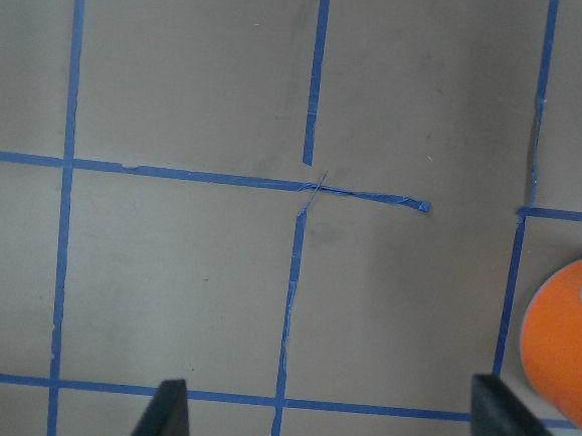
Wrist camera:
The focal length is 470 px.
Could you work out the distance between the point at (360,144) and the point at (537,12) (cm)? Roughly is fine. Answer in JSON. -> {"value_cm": 23}
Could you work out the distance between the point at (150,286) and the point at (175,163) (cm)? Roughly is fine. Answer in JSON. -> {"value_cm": 13}
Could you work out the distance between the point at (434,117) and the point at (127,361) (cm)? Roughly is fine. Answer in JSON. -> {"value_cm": 42}
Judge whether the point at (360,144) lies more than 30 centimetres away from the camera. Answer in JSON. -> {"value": true}
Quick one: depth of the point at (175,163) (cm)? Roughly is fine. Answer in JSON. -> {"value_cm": 48}
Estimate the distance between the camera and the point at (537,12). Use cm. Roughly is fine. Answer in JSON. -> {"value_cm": 48}
